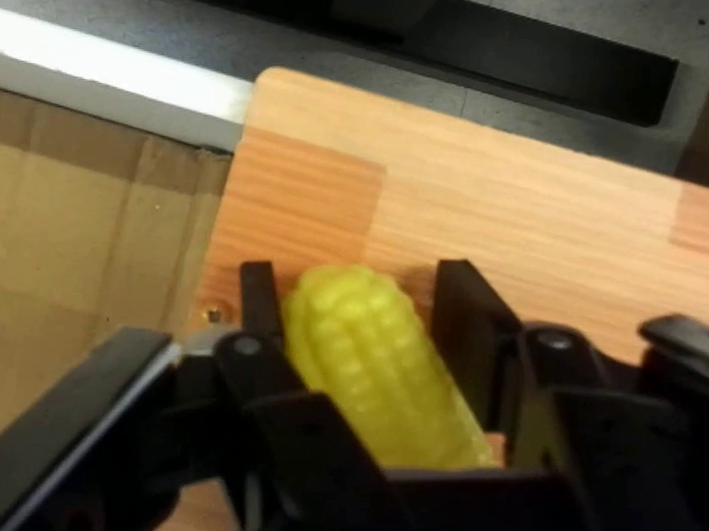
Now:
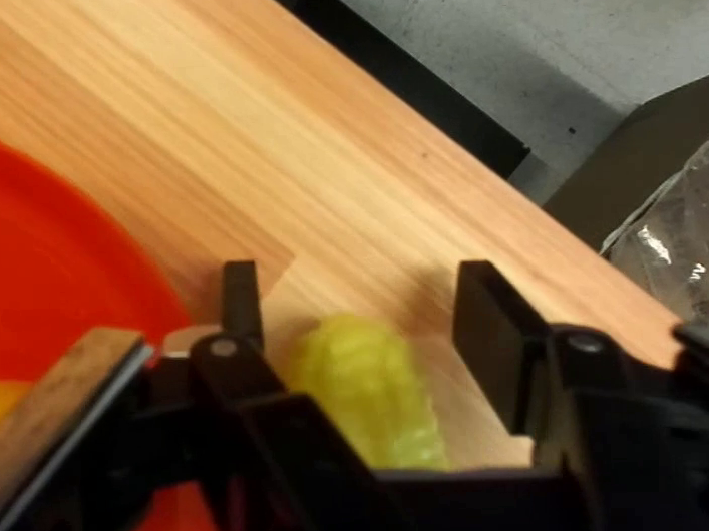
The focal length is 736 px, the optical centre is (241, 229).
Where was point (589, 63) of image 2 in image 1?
out of view
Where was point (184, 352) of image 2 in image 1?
on the gripper
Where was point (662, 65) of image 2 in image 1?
out of view
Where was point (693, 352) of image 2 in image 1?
on the gripper
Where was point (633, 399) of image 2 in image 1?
on the gripper
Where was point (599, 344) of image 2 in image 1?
on the gripper
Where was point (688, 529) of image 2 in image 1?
on the gripper
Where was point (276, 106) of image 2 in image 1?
out of view
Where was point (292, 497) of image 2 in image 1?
on the gripper
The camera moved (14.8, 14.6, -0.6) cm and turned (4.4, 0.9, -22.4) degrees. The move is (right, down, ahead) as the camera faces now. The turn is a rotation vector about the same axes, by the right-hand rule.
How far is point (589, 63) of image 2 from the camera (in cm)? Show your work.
Match in image 1: out of view, so can't triangulate
Depth by eye ≈ 79.8 cm
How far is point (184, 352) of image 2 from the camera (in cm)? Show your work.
Match in image 1: it moves with the camera, so can't triangulate
Depth by eye ≈ 13.0 cm
